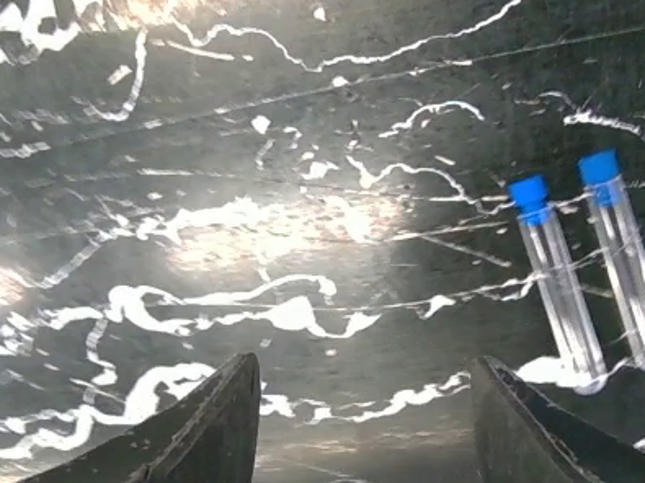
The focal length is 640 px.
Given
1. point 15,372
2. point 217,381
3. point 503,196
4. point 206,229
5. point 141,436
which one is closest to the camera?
point 141,436

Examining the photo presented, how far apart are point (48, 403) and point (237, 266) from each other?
12.2cm

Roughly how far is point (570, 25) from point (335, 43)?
88 millimetres

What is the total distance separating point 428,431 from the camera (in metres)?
0.27

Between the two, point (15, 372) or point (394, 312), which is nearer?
point (394, 312)

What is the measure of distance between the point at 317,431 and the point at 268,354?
0.04 metres

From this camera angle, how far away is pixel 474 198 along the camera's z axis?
9.83 inches

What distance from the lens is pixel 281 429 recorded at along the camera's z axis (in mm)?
284

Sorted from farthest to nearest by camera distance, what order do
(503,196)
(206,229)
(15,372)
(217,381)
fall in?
(15,372) > (206,229) > (503,196) > (217,381)

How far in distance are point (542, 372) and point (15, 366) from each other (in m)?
0.24

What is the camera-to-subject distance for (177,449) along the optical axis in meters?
0.09

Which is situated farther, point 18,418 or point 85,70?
point 18,418

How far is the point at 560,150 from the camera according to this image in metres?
0.24

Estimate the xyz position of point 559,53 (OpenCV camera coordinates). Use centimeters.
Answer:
(8.8, -7.0, 23.5)

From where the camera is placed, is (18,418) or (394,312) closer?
(394,312)

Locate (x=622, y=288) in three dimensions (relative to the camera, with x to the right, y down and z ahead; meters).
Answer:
(0.116, 0.018, 0.239)

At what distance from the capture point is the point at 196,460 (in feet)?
0.31

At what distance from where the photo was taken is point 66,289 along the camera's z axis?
0.30 meters

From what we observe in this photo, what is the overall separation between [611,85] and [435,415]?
0.15 meters

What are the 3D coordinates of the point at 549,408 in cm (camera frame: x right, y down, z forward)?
(3.7, 2.7, 10.0)

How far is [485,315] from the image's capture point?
0.25 metres

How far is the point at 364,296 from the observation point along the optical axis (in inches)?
10.47

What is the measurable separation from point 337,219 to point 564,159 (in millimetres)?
92
